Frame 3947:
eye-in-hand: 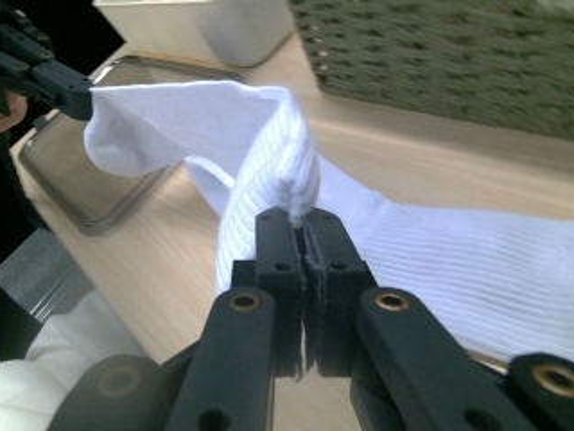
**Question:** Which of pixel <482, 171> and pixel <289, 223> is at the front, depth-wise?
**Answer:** pixel <289, 223>

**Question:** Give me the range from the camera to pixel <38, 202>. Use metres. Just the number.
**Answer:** 0.392

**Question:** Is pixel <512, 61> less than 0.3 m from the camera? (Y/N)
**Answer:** Y

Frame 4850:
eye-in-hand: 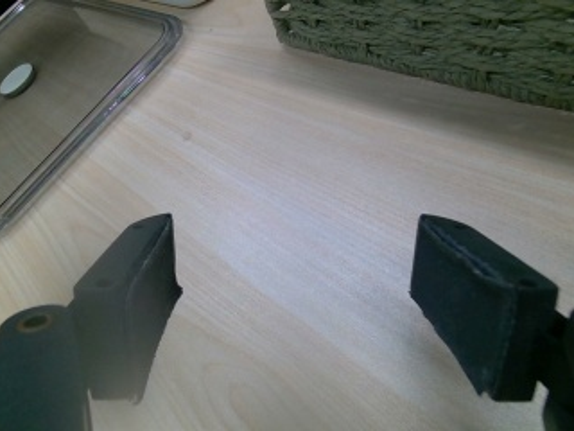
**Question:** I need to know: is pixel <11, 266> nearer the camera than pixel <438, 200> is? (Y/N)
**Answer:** N

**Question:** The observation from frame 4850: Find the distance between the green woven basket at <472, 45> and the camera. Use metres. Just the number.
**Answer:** 0.152

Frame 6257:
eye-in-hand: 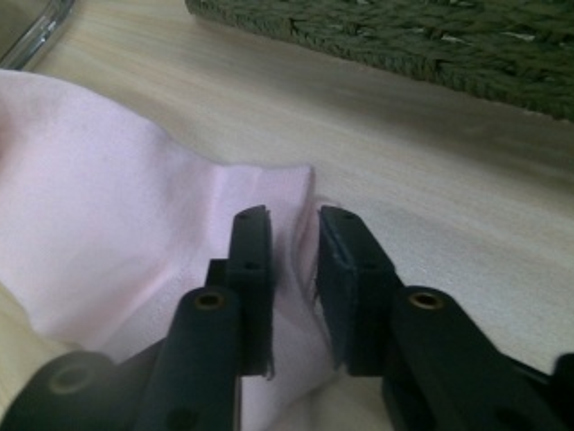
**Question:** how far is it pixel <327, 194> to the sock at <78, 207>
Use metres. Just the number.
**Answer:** 0.082

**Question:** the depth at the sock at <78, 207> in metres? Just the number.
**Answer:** 0.124

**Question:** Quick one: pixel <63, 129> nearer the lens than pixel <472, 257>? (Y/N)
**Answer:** N

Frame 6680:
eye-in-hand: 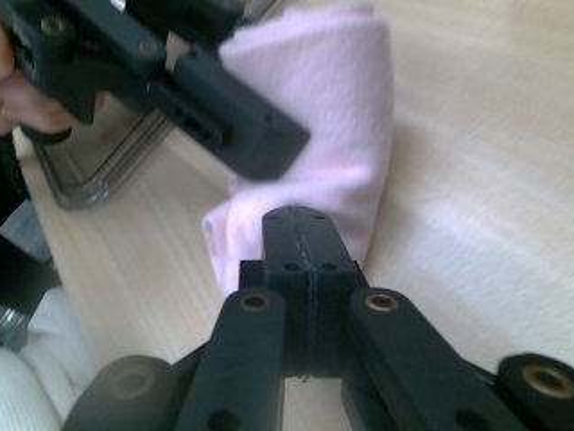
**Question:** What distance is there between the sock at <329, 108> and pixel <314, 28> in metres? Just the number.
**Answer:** 0.020

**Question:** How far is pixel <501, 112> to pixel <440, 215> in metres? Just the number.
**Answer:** 0.036

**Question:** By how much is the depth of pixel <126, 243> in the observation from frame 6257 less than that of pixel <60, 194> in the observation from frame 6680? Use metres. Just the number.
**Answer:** 0.087

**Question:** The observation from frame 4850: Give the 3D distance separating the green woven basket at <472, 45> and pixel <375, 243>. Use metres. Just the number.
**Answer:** 0.084

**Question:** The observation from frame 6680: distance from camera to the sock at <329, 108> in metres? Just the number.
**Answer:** 0.103

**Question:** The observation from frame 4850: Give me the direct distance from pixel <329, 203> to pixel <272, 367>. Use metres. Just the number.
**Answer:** 0.068

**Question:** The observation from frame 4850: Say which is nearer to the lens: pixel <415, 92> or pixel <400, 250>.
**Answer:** pixel <400, 250>

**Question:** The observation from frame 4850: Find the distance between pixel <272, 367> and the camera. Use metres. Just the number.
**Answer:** 0.139

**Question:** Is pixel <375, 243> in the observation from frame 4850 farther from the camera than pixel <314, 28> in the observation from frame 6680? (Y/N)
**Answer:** Y

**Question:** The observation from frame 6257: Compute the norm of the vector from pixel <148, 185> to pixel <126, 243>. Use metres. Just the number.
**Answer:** 0.019

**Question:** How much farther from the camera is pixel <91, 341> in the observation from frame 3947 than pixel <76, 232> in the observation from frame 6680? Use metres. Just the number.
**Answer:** 0.153

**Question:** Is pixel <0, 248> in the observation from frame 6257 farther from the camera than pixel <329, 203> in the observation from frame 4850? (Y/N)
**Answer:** N

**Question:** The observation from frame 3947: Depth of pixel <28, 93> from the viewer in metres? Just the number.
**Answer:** 0.240

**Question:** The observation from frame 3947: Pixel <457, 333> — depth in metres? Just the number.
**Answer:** 0.172

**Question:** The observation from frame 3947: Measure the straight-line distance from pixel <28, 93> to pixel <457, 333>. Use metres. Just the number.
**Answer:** 0.283

